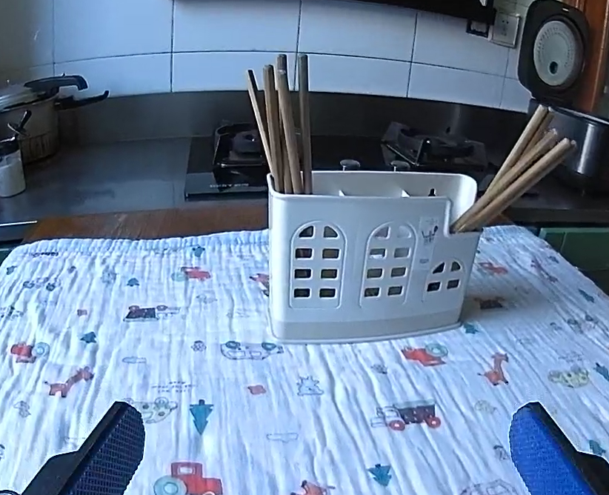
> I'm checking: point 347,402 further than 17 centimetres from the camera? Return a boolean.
True
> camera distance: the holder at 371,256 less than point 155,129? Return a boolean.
True
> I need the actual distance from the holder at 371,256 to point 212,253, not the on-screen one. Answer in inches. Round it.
10 inches
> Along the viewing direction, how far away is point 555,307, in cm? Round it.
48 centimetres
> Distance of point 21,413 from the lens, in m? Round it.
0.30 metres
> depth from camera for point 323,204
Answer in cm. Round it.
35 centimetres
